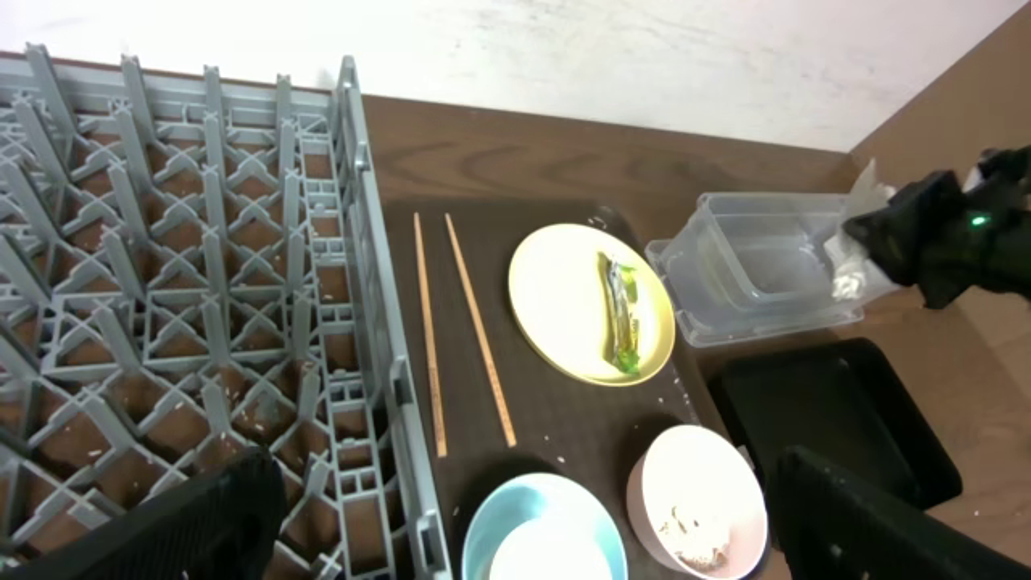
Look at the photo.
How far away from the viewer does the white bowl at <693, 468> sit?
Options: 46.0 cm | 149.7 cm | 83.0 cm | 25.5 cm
46.0 cm

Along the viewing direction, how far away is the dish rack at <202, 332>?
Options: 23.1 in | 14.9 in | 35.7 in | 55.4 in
14.9 in

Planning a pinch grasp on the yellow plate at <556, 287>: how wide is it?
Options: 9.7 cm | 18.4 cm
18.4 cm

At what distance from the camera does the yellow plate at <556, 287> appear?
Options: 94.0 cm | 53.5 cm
53.5 cm

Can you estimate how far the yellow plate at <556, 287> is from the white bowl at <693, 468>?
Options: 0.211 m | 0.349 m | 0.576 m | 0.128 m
0.211 m

